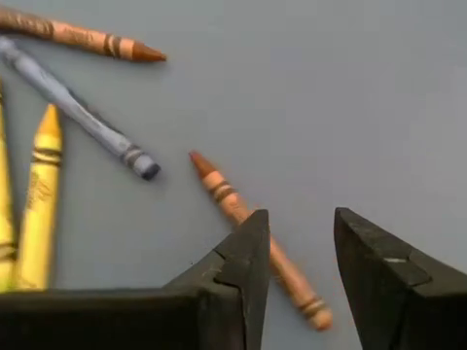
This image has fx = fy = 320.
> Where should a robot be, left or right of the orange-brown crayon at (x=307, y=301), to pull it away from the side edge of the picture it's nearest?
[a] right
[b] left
b
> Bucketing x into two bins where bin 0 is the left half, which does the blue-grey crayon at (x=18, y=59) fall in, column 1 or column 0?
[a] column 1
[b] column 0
b
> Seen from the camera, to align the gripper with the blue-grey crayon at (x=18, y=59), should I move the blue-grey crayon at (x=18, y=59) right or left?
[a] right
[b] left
a
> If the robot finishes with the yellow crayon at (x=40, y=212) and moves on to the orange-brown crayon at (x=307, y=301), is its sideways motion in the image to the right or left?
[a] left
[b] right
b
